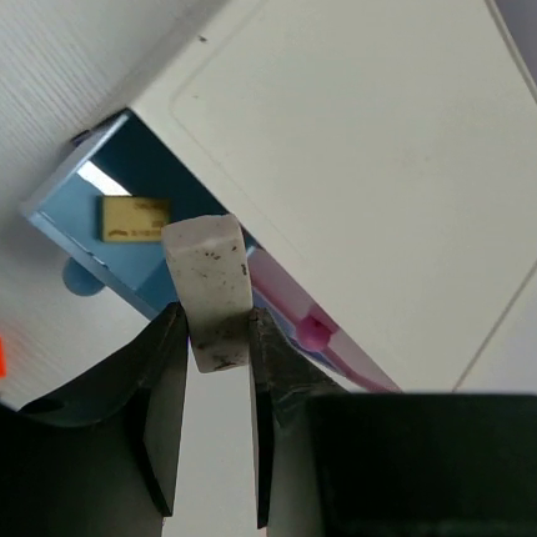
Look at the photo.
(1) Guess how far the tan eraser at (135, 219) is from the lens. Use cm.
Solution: 23.4 cm
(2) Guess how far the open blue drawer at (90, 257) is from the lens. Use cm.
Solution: 21.0 cm
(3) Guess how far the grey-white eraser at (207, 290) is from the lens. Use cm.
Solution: 13.6 cm
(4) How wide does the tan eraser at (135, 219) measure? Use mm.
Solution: 22 mm
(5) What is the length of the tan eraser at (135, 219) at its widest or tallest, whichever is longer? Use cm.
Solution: 3.3 cm
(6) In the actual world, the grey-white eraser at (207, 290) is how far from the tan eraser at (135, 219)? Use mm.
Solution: 110 mm
